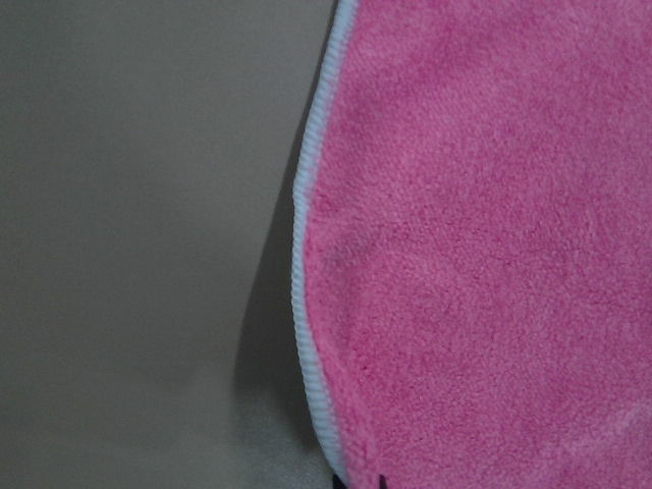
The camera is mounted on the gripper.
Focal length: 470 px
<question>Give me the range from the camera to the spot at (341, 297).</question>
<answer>roughly 6.4 inches</answer>
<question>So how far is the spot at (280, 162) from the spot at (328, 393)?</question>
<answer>roughly 3.0 inches</answer>
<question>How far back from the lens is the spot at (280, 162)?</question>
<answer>roughly 6.3 inches</answer>
